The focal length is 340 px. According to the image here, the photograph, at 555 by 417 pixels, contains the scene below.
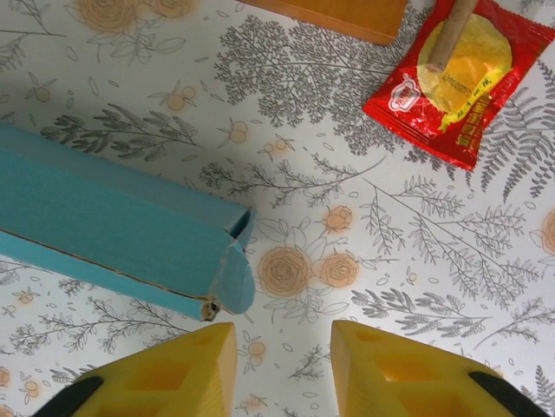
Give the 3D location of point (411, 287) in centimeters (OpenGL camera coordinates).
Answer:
(10.0, -6.1, -25.8)

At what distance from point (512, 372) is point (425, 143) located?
0.202 meters

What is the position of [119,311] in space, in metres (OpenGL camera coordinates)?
(-0.121, -0.078, -0.253)

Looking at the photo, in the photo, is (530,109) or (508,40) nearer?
(508,40)

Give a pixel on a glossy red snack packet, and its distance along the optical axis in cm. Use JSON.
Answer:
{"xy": [455, 78], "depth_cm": 21.6}

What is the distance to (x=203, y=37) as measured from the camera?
22.4 cm

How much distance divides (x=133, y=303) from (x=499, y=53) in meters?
0.305

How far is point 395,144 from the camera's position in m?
0.240

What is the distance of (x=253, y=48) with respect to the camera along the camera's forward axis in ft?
0.743

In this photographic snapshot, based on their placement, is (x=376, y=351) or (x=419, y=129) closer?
(x=376, y=351)

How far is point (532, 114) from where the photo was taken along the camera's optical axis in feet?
0.785

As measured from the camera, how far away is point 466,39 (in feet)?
0.687

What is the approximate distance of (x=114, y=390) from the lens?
0.195ft

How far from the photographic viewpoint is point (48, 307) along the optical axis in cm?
25.1

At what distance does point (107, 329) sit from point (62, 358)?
0.044 metres

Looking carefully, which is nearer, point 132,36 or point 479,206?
point 132,36

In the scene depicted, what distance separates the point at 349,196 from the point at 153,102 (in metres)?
0.151

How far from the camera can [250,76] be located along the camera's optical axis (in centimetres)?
22.9

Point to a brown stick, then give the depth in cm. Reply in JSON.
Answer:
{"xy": [451, 30], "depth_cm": 20.0}
